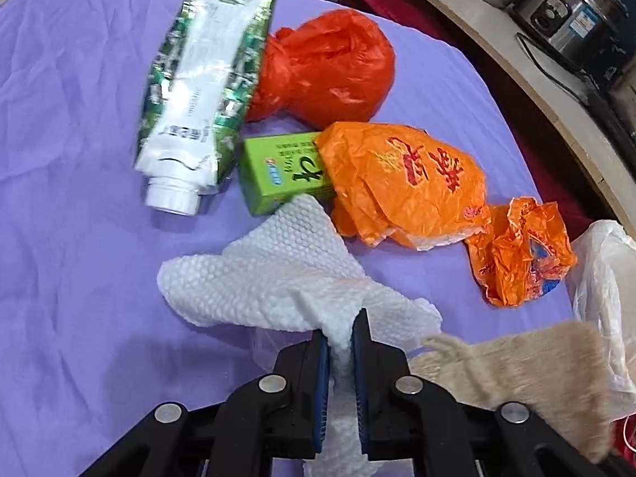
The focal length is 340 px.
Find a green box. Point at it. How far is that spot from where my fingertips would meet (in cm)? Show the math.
Where the fingertips would meet: at (340, 317), depth ~ 13.1 cm
Green box: at (281, 168), depth ~ 18.9 cm
Ahead = object depth - fingertip depth = 18.9 - 13.1 = 5.8 cm
Right of the fingertips ~ -3.3 cm
Down from the fingertips ~ -6.9 cm
Straight-line distance = sqrt(ahead**2 + right**2 + down**2) = sqrt(5.8**2 + (-3.3)**2 + (-6.9)**2) = 9.6 cm
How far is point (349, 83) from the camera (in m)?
0.201
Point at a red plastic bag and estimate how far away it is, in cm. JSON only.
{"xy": [329, 68], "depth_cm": 19.8}
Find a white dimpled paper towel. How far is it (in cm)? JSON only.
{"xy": [279, 284], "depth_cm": 11.5}
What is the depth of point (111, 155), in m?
0.177
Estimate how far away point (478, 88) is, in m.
0.411
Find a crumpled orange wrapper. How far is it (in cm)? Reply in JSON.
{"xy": [522, 258], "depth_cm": 24.6}
